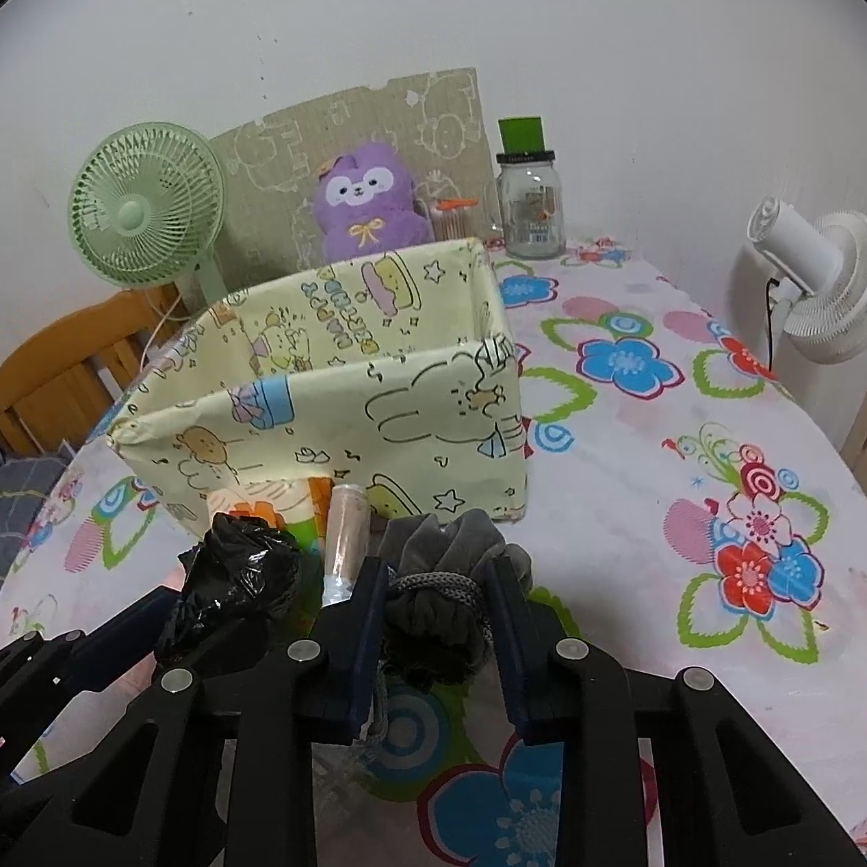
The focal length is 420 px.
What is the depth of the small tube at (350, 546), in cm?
14.7
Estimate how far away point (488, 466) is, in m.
0.176
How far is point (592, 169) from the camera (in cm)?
49.8
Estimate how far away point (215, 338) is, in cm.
25.5
